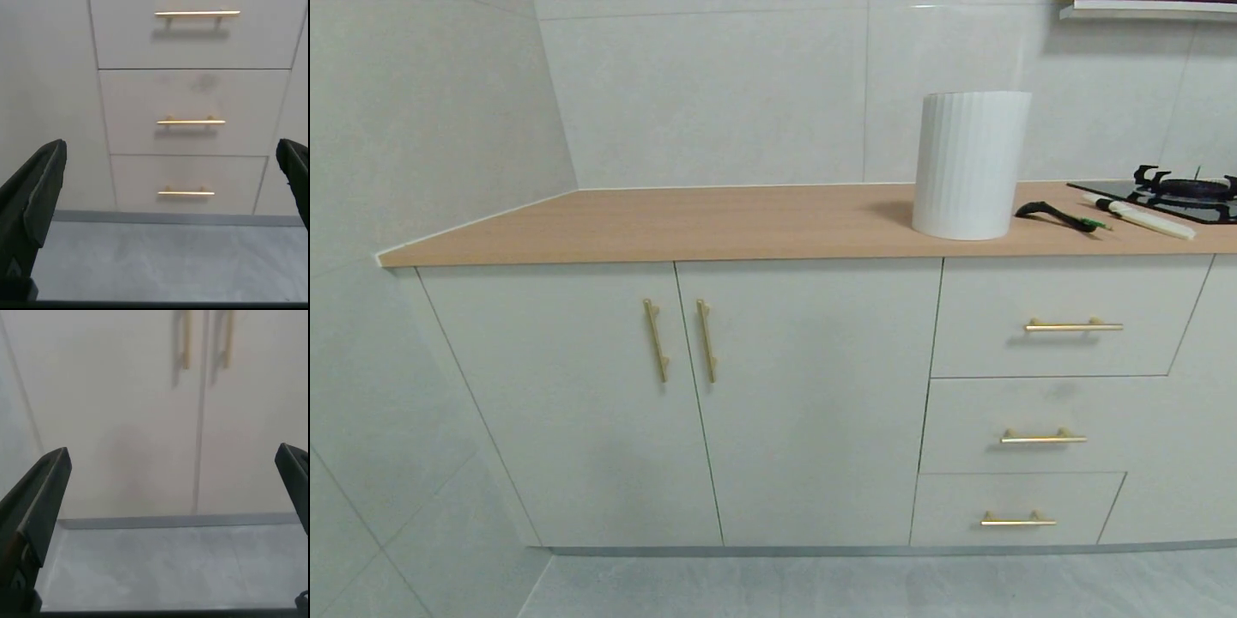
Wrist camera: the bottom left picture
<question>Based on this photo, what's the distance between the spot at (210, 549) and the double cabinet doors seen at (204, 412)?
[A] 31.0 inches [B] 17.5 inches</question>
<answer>B</answer>
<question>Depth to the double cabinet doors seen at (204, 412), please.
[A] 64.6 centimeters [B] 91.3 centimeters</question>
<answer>A</answer>
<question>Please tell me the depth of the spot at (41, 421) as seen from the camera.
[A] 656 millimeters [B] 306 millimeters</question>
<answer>A</answer>
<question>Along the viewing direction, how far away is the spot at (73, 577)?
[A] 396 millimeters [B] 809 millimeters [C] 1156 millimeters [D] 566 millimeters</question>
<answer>B</answer>
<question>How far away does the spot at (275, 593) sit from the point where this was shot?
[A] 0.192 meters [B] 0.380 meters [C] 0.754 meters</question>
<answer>C</answer>
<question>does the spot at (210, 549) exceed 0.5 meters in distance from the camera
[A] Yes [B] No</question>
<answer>A</answer>
